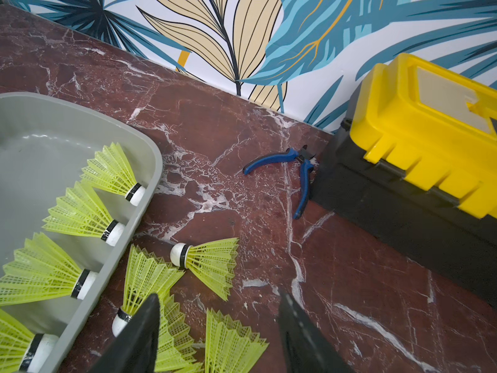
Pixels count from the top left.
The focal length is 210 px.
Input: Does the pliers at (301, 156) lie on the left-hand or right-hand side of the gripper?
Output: right
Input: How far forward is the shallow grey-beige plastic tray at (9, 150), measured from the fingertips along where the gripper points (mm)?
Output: 222
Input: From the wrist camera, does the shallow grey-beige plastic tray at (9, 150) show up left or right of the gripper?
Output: left
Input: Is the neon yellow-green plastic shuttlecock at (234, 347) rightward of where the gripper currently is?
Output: yes
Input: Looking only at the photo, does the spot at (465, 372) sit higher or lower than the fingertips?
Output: lower
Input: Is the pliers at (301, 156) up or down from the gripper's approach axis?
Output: down
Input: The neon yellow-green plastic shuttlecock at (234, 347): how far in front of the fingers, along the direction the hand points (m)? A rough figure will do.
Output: 0.05
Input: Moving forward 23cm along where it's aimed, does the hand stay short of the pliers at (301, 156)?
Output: yes
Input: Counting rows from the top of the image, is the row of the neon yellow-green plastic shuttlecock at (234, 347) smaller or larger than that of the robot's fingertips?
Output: larger
